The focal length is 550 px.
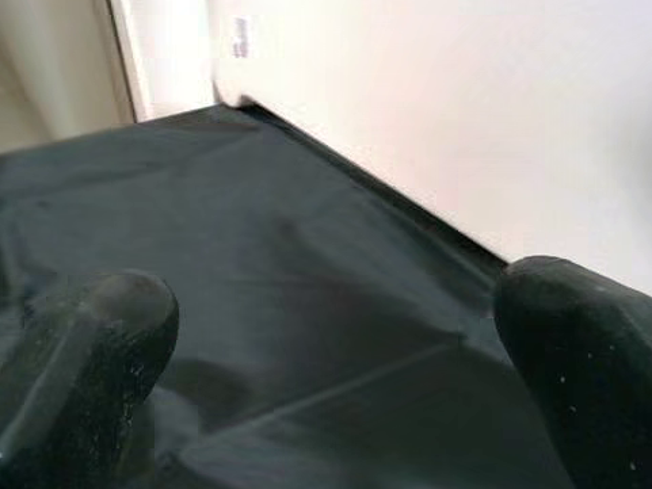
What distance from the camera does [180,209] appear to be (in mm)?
341

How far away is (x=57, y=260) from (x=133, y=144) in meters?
0.143

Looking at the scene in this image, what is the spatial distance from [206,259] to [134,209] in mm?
80

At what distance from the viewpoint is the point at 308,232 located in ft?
1.030

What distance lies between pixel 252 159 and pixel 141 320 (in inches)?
12.48

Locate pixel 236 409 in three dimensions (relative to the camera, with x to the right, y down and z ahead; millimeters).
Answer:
(-35, 64, 212)

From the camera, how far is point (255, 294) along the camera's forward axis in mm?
271

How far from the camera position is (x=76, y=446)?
6.2 centimetres

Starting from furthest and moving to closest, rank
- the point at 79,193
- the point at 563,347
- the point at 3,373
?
the point at 79,193 > the point at 563,347 > the point at 3,373

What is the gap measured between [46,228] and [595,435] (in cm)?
33.3

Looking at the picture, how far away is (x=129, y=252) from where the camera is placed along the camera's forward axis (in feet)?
1.009

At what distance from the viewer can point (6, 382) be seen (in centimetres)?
6.0

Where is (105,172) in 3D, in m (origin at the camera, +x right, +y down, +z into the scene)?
(-0.158, -0.051, 0.386)

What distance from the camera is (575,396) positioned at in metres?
0.081

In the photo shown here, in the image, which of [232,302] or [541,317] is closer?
[541,317]

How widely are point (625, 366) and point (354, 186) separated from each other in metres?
0.290

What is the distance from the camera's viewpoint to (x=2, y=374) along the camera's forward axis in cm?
6.2

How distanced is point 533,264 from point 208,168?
0.314 meters

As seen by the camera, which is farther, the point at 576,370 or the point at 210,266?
the point at 210,266

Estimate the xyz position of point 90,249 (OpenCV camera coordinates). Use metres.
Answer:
(-0.137, 0.003, 0.312)

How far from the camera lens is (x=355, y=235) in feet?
1.021

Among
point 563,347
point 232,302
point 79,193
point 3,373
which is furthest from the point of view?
point 79,193

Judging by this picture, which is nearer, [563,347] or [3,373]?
[3,373]
